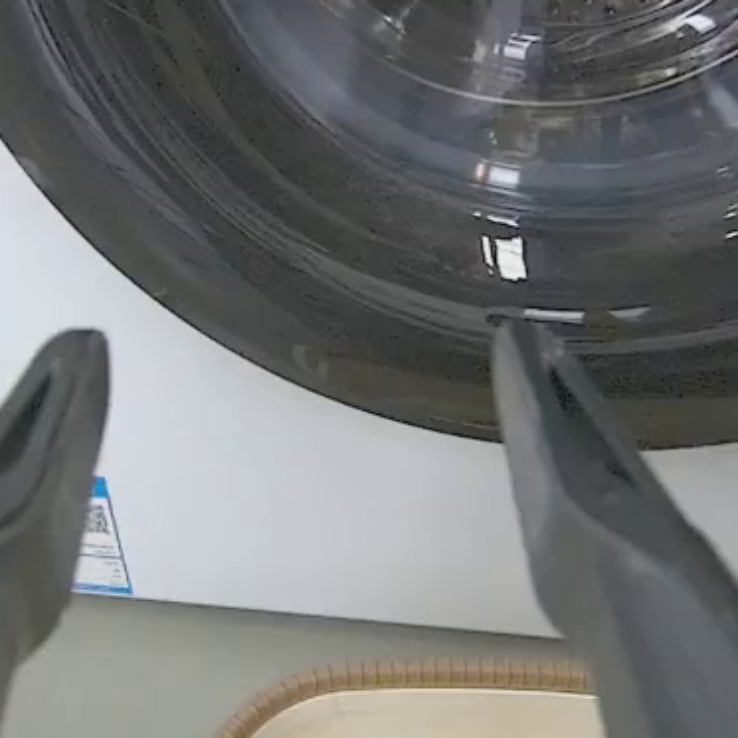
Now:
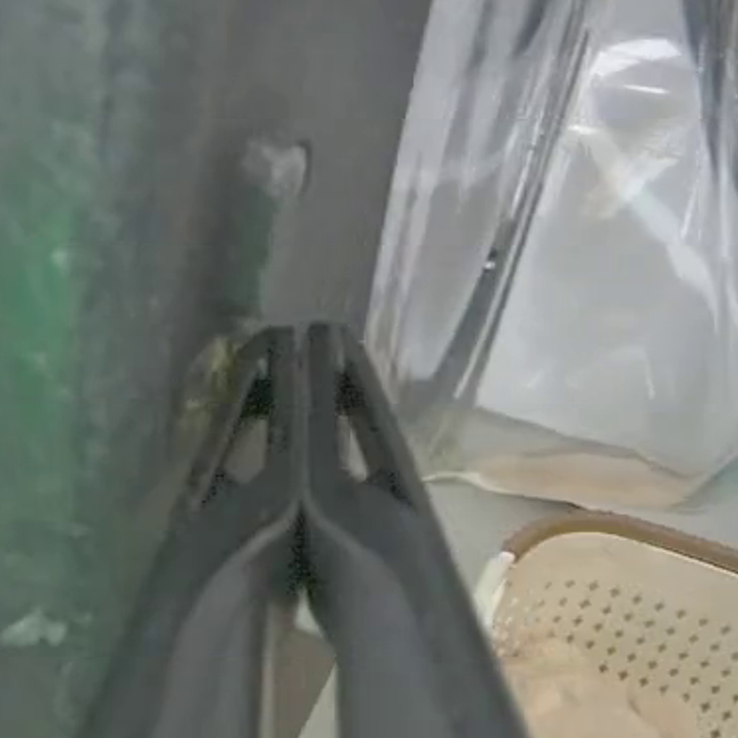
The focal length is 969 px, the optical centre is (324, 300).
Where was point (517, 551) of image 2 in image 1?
out of view
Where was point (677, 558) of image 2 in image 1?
[420, 693]
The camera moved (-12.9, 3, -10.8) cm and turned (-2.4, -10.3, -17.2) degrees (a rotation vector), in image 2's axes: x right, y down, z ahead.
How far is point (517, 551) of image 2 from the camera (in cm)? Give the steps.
Match in image 1: out of view, so can't triangulate
Depth by eye ≈ 51.2 cm
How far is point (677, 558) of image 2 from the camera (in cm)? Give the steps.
Match in image 1: (420, 693)
Lens distortion: small
Corrected for the turn = (420, 693) rotated by (2.4, 10.3, 17.2) degrees = (478, 692)
Disparity in x = 478 − 677 = -199 px
Pixels from centre = 478 − 324 = 154 px
Depth = (focal length × move right − pixels from centre × move ahead) / disparity = (969 × (-12.9) − 154 × (-10.8)) / (-199) = (-12500.1 − (-1663.2)) / (-199) = -10836.9 / (-199) = 54.5 cm
